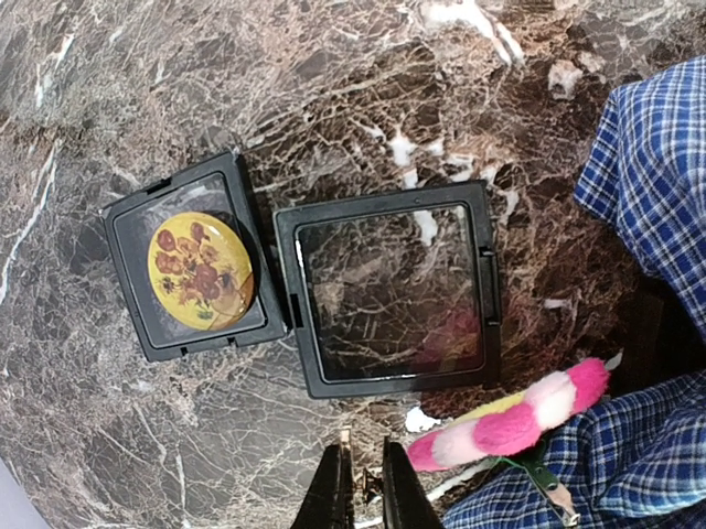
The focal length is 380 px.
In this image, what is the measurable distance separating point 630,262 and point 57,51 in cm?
28.7

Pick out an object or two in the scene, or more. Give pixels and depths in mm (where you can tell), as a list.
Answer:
- yellow sunflower badge (201, 270): 126 mm
- small brass-coloured clasp (364, 481)
- black tray (392, 386): 130 mm

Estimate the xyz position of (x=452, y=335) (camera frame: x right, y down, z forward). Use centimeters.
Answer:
(3.7, 2.7, 13.0)

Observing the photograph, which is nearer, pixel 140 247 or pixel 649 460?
pixel 649 460

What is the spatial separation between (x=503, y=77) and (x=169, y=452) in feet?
0.739

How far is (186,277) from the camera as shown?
5.01 inches

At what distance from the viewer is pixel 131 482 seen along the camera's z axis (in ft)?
0.577

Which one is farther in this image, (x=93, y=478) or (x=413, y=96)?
(x=93, y=478)

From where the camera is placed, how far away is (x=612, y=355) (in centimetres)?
12.3

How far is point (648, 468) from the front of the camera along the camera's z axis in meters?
0.064

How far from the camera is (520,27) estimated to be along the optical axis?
10.9 cm

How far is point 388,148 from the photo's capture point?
4.90 inches

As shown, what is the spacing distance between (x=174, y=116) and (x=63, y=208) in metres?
0.081

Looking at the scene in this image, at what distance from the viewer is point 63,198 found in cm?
15.0

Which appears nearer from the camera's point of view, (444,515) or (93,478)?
(444,515)

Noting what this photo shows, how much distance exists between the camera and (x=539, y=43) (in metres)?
0.109

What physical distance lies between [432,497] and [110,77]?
241 mm

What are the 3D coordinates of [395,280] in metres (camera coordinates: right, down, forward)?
(0.016, 0.007, 0.131)
